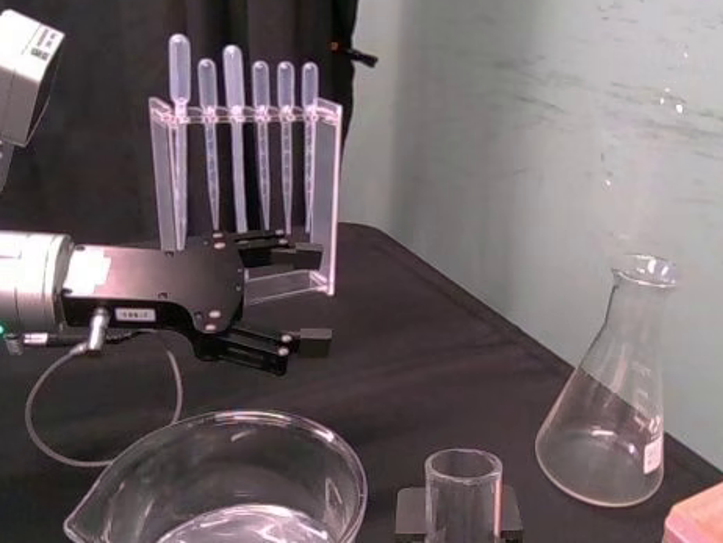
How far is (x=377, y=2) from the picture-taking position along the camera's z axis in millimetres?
1363

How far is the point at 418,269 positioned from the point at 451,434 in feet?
1.01

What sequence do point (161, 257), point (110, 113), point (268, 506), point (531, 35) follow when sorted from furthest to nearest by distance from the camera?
point (110, 113) → point (531, 35) → point (161, 257) → point (268, 506)

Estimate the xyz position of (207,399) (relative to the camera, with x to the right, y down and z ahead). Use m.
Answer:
(-0.118, 0.099, 0.484)

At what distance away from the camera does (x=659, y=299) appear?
1.129 ft

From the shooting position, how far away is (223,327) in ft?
1.17

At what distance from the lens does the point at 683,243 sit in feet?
2.38

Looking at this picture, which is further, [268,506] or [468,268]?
[468,268]

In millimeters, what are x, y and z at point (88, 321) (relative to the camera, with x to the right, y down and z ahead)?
(-156, 29, 367)

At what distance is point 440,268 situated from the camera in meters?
1.27

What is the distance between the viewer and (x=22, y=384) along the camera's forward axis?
494 mm

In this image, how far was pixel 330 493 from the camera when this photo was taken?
244 millimetres

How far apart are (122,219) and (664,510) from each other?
109.0cm

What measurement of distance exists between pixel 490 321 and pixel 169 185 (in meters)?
0.33

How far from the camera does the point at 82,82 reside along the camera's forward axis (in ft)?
3.65

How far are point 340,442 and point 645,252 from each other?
665 millimetres

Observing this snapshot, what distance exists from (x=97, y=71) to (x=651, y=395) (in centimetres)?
106.4

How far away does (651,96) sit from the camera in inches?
29.17

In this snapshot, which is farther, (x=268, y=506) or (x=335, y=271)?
(x=335, y=271)

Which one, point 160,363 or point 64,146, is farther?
point 64,146

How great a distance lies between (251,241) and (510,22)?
0.74 m

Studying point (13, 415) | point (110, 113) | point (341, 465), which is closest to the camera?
point (341, 465)

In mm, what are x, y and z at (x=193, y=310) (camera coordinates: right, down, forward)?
(-95, 23, 361)
